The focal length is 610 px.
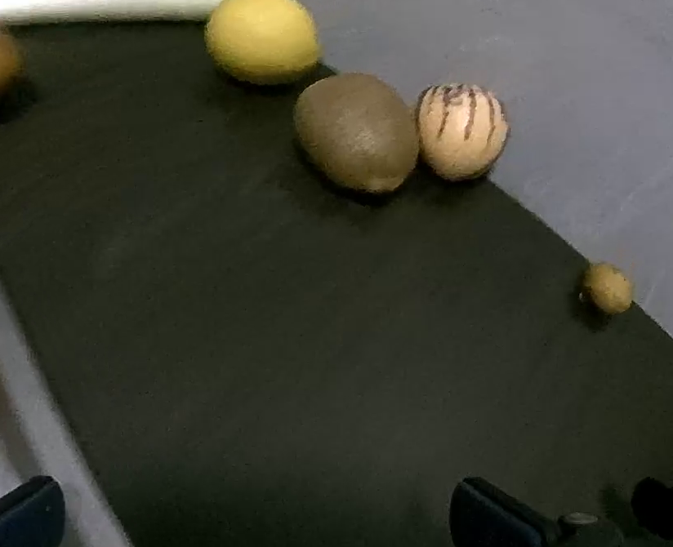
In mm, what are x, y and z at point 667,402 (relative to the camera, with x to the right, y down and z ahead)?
(176, 62, 282)

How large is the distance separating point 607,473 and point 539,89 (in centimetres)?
20.0

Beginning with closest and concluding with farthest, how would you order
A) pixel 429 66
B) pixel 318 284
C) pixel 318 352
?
1. pixel 318 352
2. pixel 318 284
3. pixel 429 66

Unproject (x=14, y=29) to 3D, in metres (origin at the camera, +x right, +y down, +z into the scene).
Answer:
(-0.194, -0.158, 0.321)

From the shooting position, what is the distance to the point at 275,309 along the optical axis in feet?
0.787

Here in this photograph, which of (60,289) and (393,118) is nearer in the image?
(60,289)

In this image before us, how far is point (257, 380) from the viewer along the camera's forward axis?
0.217 metres

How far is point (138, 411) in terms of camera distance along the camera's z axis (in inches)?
7.65

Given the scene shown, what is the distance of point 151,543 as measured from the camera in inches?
6.54

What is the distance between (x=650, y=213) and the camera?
1.000 ft

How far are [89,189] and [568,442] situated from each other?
0.776 feet

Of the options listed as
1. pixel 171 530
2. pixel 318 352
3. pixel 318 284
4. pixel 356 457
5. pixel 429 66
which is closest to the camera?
pixel 171 530

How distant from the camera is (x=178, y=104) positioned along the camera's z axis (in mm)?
312

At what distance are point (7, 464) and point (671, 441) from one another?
29.3 centimetres

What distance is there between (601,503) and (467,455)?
0.224 feet

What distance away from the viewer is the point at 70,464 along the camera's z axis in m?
0.160

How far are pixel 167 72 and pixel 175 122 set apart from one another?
50 millimetres

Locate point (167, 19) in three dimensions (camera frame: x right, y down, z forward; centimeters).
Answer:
(-10.4, -16.8, 36.2)

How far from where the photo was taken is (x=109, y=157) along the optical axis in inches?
10.61

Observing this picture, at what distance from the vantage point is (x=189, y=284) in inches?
9.27

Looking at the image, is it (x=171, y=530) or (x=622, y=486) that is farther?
(x=622, y=486)

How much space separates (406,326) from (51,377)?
143 millimetres

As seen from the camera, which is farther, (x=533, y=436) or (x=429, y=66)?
(x=429, y=66)
